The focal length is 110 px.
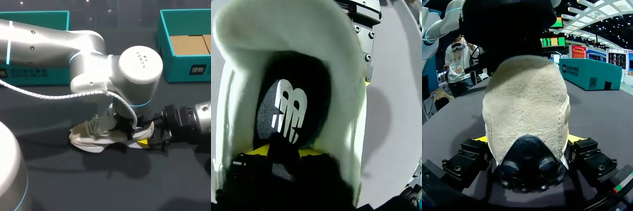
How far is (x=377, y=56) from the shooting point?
143 mm

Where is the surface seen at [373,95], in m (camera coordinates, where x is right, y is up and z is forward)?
(0.081, 0.013, 0.144)

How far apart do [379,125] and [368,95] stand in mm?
48

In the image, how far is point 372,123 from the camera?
14.7cm

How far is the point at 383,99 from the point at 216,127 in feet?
0.847

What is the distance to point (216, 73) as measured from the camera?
0.114m

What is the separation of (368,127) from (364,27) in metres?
0.124

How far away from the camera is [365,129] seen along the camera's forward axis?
146mm

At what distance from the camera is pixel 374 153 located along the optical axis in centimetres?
15.1

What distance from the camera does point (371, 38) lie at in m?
0.072

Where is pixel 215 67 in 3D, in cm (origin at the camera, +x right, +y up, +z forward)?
(-15.0, 6.1, 11.2)

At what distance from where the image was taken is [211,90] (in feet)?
0.373

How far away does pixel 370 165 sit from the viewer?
152 millimetres

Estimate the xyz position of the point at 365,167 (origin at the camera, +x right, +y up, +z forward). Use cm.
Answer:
(8.7, -9.7, 15.1)

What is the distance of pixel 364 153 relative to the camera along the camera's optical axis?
149 mm

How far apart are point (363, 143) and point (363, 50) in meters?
0.126
